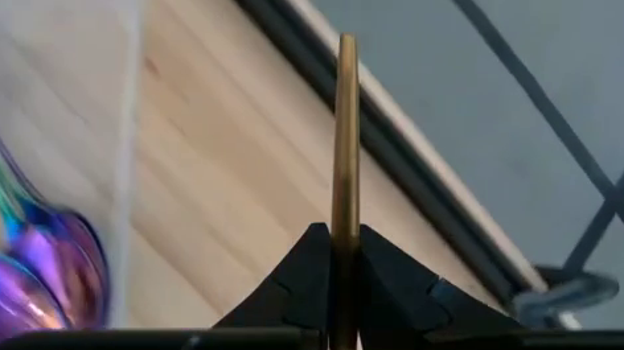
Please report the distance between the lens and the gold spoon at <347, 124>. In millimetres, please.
The gold spoon at <347, 124> lies at roughly 111 mm from the camera.
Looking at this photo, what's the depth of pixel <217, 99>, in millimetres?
Seen from the camera, pixel <217, 99> lies at a depth of 251 mm.
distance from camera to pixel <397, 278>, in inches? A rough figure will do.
From the lens, pixel <397, 278> is about 3 in away.
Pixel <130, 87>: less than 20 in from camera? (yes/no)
yes
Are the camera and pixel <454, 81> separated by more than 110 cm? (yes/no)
yes
